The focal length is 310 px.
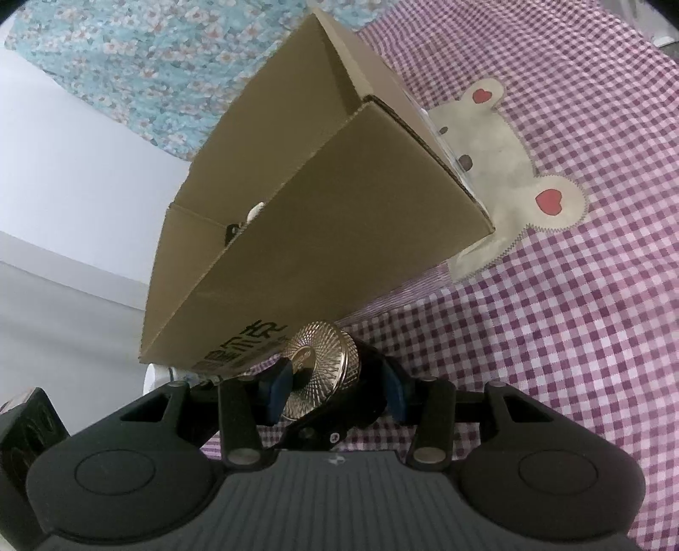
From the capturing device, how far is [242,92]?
9.92 inches

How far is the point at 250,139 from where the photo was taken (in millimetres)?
299

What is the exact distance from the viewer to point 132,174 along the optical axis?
0.831m

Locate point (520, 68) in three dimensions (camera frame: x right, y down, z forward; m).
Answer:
(0.135, -0.162, 0.160)

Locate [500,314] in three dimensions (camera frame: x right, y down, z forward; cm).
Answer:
(8.2, 1.2, 14.5)

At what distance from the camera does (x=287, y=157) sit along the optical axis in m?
0.326

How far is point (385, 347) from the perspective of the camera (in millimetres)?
192

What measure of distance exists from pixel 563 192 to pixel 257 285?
0.174m

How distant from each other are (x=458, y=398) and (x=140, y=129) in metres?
1.229

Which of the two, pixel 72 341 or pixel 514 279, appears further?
pixel 72 341

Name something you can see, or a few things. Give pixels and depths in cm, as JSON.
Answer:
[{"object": "jar", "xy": [322, 360], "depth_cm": 13.5}, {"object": "purple checked cloth", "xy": [551, 339], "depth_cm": 12.1}]

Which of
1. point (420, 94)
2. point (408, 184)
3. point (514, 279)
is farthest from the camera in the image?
point (420, 94)

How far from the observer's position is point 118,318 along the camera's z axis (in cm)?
95.0

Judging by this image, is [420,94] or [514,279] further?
[420,94]

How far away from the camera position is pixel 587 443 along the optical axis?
4.9 centimetres

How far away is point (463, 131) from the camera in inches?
7.52

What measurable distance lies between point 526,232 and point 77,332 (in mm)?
1225

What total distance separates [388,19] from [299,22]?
509 millimetres
